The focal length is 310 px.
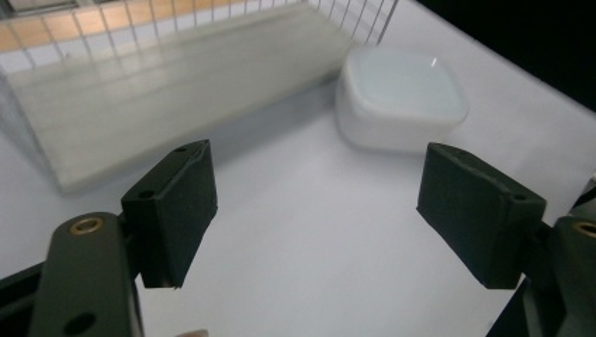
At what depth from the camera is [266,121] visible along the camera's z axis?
339 mm

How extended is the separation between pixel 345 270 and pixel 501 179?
0.644ft

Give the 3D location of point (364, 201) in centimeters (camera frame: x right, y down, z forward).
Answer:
(6.6, 3.2, 30.1)

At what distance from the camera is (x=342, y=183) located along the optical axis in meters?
0.309

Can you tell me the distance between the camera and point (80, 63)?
0.318 m

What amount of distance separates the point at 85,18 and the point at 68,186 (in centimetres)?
22.6

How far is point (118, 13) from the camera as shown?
0.368m

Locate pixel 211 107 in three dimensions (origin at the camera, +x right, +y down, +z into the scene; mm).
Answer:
(-90, -64, 316)

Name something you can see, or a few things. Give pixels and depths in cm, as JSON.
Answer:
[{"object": "dish", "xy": [404, 94], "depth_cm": 30.2}, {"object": "bare white board", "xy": [175, 91], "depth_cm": 31.8}]

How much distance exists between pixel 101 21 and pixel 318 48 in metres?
0.265

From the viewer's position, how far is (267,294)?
234 mm

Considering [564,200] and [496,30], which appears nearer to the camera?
[564,200]

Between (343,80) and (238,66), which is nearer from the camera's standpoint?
(343,80)

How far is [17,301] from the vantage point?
6.2 centimetres

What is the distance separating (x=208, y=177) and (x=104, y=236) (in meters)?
0.038

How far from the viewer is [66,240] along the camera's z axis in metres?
0.064

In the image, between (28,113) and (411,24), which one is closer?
(28,113)

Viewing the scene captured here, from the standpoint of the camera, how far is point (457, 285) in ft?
0.875
